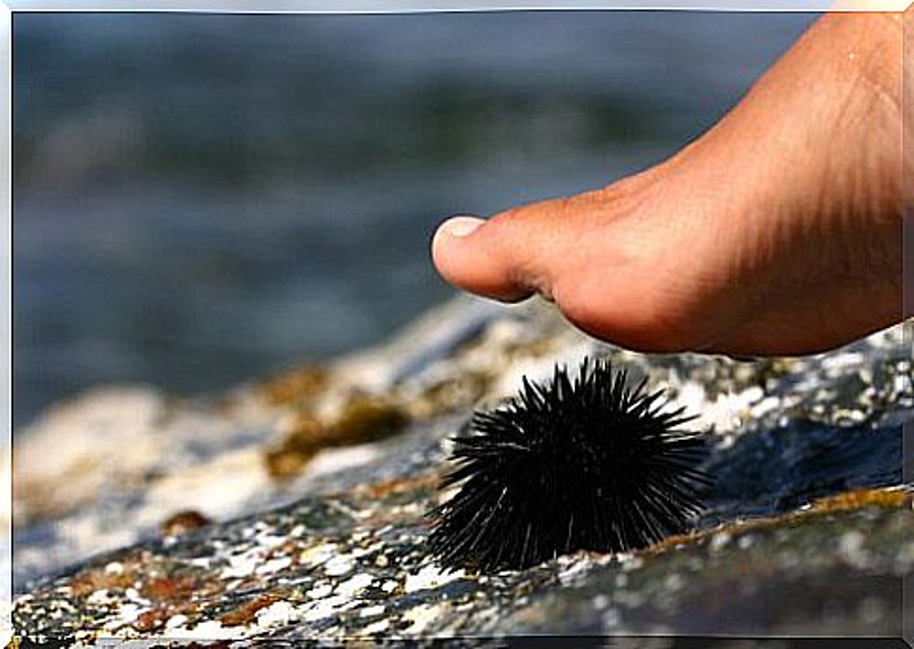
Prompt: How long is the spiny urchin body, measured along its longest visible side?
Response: about 10.5 cm

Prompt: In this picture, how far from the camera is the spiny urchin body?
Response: about 80.5 cm

